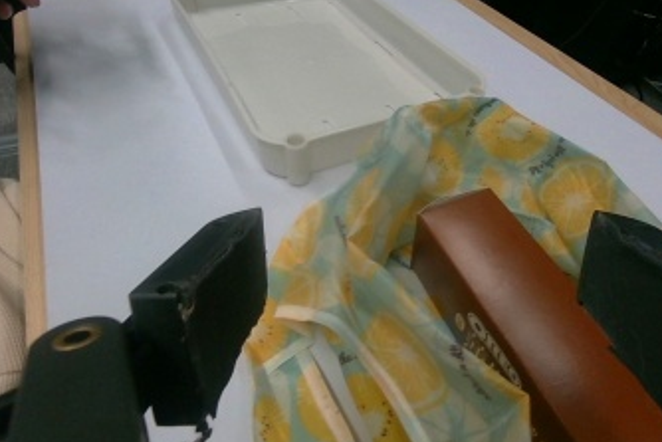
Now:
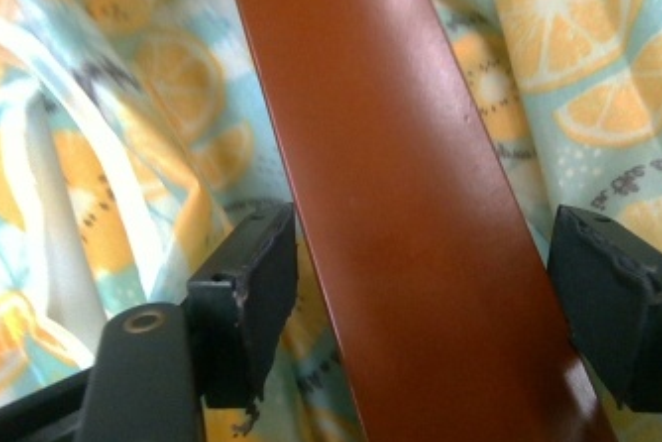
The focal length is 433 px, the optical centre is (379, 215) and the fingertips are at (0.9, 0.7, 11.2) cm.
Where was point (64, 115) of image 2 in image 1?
[356, 363]
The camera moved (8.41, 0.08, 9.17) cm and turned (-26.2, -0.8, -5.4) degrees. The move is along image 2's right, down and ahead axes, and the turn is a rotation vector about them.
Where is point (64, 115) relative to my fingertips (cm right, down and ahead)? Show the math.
Same point in image 1: (356, 363)
Lens distortion: small
Without the rotation = (356, 363) rotated by (26.2, 0.8, 5.4) degrees = (359, 157)
Disparity in x = 359 - 64 = 295 px
Pixels from centre = 359 - 379 = -20 px
Depth = (focal length × move right - pixels from centre × move ahead) / disparity = (433 × 8.41 - (-20) × 9.17) / 295 = (3641.53 - (-183.4)) / 295 = 3824.93 / 295 = 13.0 cm
Right of the camera = (x - centre x) × depth / focal length = (64 - 379) × 13.0 / 433 = -9.5 cm
Down from the camera = (y - centre y) × depth / focal length = (115 - 215) × 13.0 / 433 = -3.0 cm
From the fingertips = (right, down, depth) - fingertips = (-9.5, -3.0, 13.0) - (0.9, 0.7, 11.2) = (-10.4, -3.7, 1.8) cm
Between the fingers? no
